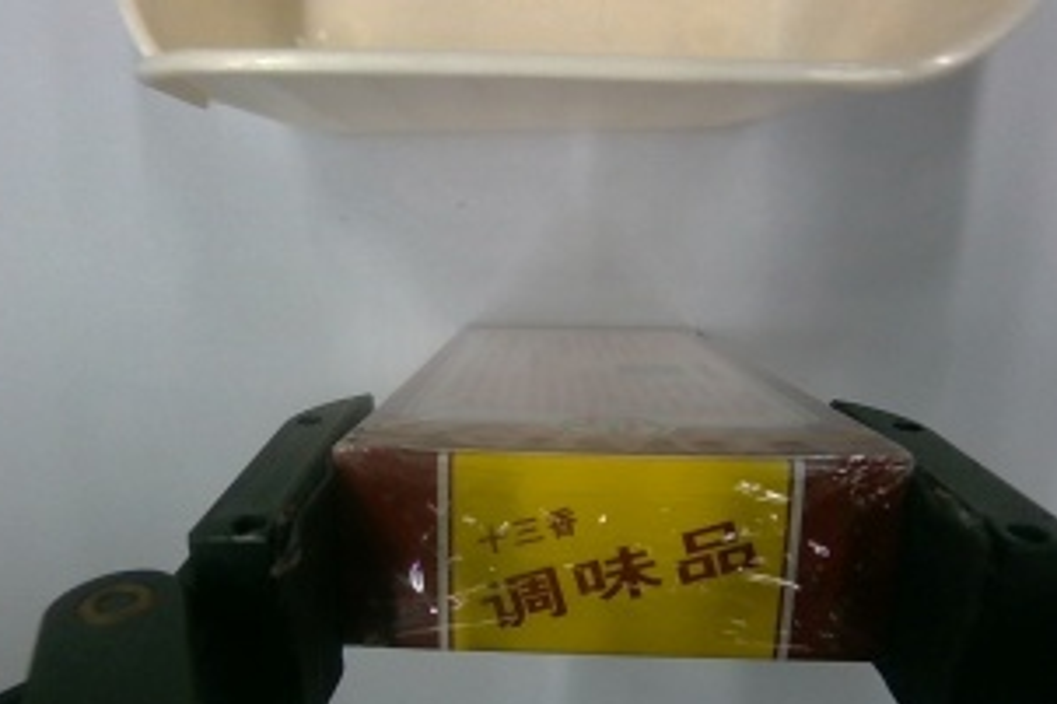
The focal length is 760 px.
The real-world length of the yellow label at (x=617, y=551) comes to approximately 3.2 cm.
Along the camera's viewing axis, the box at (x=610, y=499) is 7.1 cm out.
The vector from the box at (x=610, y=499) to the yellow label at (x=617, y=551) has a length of 0.5 cm.
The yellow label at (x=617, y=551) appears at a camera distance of 7.2 cm.
